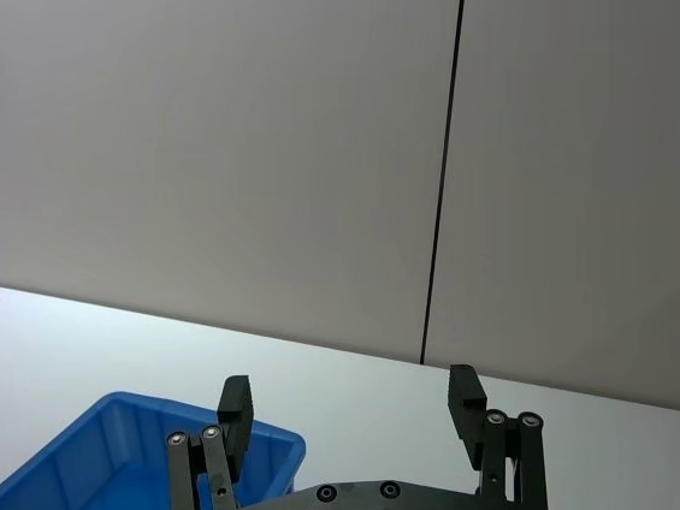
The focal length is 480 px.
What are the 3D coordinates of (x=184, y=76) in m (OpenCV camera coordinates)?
(-0.175, -0.201, 0.534)

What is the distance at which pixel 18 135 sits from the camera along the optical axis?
619 mm

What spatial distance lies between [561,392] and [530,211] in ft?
0.681

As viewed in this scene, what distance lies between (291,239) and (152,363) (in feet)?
0.725

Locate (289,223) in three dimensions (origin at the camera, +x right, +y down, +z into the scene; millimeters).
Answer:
(-60, -37, 559)

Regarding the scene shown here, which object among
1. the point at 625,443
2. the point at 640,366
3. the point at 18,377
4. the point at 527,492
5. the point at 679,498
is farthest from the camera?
the point at 18,377

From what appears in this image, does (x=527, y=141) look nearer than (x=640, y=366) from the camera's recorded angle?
Yes

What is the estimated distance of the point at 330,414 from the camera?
48.0 centimetres

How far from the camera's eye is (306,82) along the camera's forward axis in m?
0.498

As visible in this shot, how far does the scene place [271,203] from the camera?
0.557 metres

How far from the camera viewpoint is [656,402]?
50.0 cm

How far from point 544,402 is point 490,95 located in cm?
32.2

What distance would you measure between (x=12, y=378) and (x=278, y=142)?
400mm

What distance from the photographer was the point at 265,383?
52.6 cm

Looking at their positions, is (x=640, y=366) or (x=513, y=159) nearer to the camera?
(x=513, y=159)

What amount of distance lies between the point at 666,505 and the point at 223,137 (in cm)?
55.0

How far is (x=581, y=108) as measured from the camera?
429mm

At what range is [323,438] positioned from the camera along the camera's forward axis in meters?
0.450

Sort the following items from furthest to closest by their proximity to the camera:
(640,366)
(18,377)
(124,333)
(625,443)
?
(124,333)
(18,377)
(640,366)
(625,443)

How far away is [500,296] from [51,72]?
23.43 inches

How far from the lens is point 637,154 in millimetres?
427

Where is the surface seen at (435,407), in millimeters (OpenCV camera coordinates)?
(100, 160, 495)

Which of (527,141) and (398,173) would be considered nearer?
(527,141)
